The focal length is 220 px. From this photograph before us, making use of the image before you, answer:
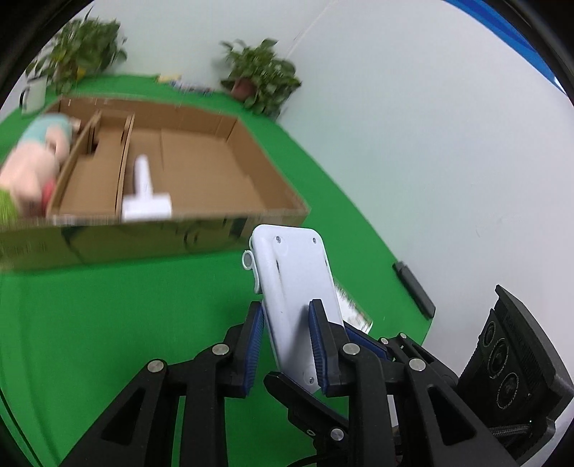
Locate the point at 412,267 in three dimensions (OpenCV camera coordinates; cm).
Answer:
(38.4, 5.5, 60.3)

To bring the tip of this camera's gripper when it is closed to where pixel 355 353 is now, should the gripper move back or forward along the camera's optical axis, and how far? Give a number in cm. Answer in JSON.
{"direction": "back", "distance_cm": 5.3}

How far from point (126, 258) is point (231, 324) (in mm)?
142

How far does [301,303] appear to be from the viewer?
13.7 centimetres

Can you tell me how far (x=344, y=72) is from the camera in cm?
67.8

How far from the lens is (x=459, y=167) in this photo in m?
0.47

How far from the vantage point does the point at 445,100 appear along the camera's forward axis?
442mm

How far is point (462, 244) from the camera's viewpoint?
48.6cm

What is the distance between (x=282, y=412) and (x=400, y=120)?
2.641ft

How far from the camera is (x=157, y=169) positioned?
1.026 ft

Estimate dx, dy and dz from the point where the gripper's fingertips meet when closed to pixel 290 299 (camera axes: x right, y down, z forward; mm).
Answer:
(2, -4, 2)

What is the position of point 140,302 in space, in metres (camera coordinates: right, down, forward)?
(-0.152, 0.054, 0.187)

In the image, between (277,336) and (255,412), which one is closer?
(277,336)

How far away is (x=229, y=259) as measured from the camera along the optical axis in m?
0.29

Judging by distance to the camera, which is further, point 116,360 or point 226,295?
point 226,295

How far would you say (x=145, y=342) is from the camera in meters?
0.17

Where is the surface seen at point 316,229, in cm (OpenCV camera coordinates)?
(6.1, -4.3, 47.0)

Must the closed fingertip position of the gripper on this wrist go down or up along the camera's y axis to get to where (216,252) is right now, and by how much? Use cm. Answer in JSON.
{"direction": "up", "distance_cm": 3.1}

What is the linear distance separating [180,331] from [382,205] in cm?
66.5

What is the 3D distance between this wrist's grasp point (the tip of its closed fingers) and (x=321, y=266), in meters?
0.04

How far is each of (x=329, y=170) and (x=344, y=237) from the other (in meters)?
0.39

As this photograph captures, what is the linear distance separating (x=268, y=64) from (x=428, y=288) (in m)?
1.13

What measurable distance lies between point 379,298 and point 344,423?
1.247 ft

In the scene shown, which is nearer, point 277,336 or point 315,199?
point 277,336

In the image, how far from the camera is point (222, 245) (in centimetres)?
27.9

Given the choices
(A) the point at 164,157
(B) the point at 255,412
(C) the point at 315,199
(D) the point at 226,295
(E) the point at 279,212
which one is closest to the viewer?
(B) the point at 255,412

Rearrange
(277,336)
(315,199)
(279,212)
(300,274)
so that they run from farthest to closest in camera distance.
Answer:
(315,199) > (279,212) > (300,274) > (277,336)
